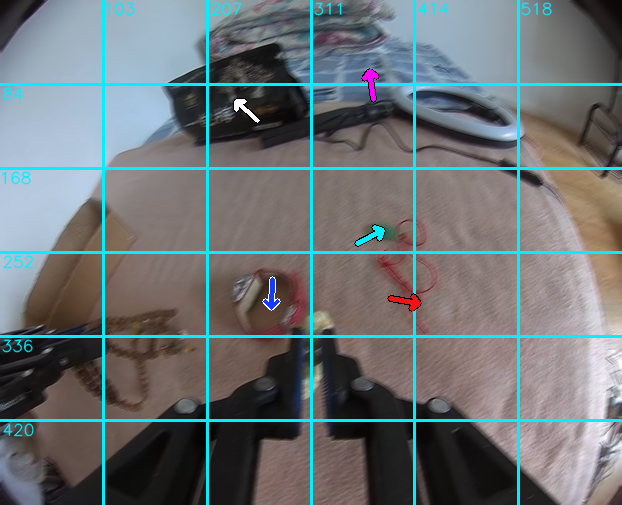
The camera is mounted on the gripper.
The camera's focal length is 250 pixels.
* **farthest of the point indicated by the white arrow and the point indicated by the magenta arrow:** The point indicated by the magenta arrow
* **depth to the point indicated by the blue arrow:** 212 mm
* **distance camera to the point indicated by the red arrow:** 188 mm
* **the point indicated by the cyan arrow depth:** 236 mm
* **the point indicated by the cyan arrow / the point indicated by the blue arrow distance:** 126 mm
